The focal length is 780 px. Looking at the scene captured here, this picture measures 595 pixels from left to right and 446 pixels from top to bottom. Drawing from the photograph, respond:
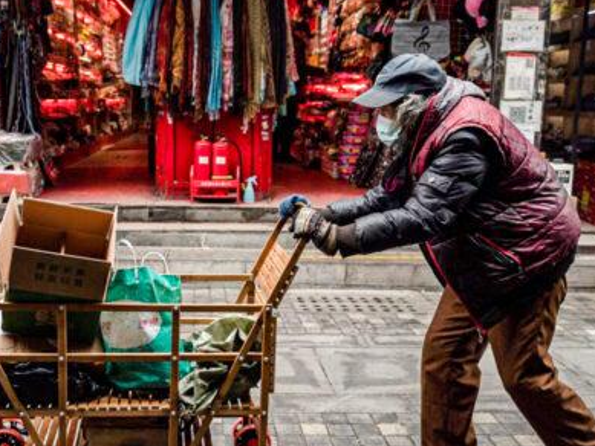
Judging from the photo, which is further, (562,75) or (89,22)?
(89,22)

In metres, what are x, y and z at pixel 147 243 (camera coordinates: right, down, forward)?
(-1.58, 0.22, 8.14)

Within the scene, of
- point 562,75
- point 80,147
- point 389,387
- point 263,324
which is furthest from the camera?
point 80,147

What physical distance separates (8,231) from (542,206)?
7.45 ft

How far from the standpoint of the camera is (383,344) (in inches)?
233

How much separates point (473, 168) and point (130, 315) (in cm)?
156

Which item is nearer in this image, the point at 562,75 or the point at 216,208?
the point at 216,208

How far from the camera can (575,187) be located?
10190mm

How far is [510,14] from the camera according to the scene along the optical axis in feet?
26.8

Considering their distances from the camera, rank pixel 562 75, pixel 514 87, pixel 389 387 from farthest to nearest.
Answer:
pixel 562 75 → pixel 514 87 → pixel 389 387

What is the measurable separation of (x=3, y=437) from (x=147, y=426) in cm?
86

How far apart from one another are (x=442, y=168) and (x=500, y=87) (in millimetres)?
5352

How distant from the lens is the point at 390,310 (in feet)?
22.4

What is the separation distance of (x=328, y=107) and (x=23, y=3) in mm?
5582

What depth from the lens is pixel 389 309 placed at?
6.89 meters

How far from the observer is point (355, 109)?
11.4m

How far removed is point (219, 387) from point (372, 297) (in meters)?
4.04

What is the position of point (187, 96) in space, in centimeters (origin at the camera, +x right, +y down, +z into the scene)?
(-124, -142, 872)

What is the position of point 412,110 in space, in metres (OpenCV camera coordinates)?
(0.50, -0.49, 3.41)

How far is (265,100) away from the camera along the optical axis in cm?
873

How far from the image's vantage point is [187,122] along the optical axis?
9.18 metres

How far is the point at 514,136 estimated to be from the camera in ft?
11.1

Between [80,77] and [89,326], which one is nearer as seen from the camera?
[89,326]
